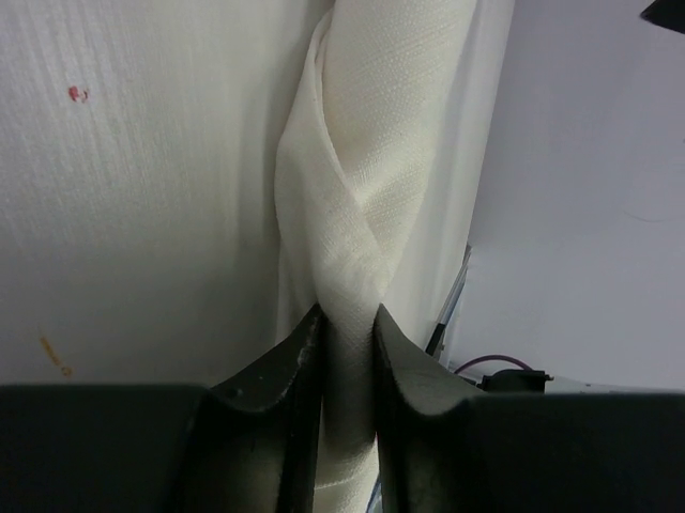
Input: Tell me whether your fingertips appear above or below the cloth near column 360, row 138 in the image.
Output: below
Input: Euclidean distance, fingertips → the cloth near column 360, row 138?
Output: 6 centimetres
